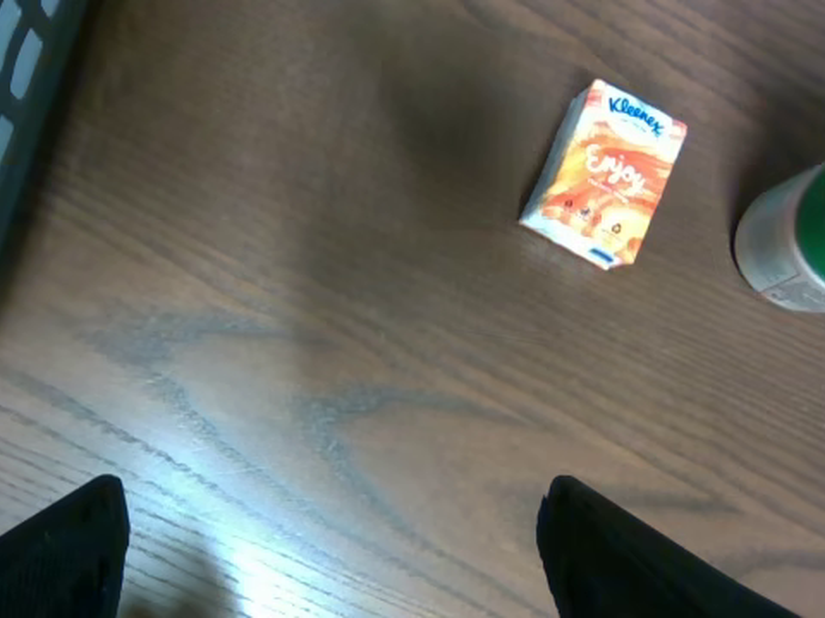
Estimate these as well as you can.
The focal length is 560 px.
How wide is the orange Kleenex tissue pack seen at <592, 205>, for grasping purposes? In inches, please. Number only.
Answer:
2.0
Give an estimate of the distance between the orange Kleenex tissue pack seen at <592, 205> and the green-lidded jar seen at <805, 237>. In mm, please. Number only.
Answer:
90
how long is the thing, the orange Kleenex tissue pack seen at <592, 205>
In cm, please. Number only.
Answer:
7.5
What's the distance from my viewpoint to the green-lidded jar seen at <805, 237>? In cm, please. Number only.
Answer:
23.9
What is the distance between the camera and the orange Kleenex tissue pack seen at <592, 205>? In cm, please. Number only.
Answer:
24.9
